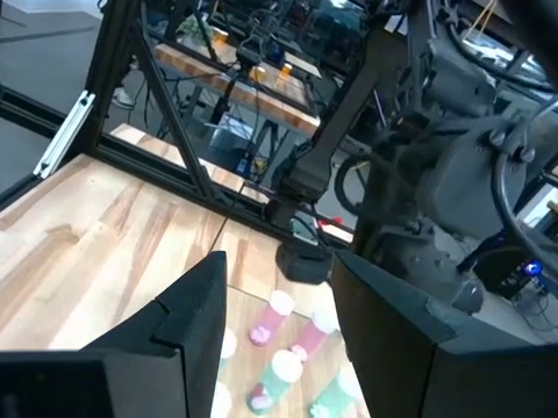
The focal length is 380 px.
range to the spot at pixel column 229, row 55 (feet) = 5.9
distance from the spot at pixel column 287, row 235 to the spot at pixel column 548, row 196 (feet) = 13.3
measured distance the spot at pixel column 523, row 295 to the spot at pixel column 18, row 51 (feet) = 15.0
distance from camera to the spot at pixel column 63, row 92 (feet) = 8.4
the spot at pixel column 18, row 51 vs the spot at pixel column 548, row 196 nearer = spot at pixel column 18, row 51
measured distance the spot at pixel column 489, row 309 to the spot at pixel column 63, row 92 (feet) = 11.5
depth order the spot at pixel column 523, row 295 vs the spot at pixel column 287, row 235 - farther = spot at pixel column 523, row 295
